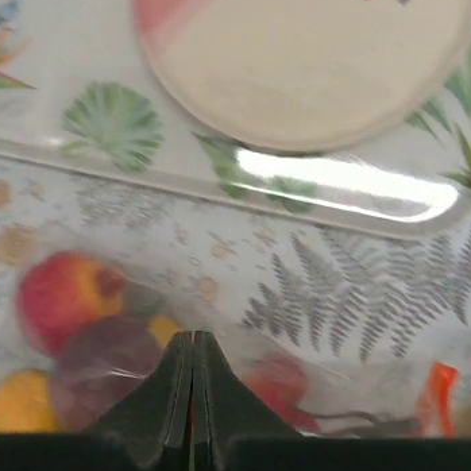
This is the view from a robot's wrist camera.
**If the yellow lemon-like fruit at (16, 406) is to end up where the green leaf at (115, 122) is now, must it go left or right in the camera view?**
Right.

**Does the yellow lemon-like fruit at (16, 406) lie within pixel columns width / 2 to width?**
No.

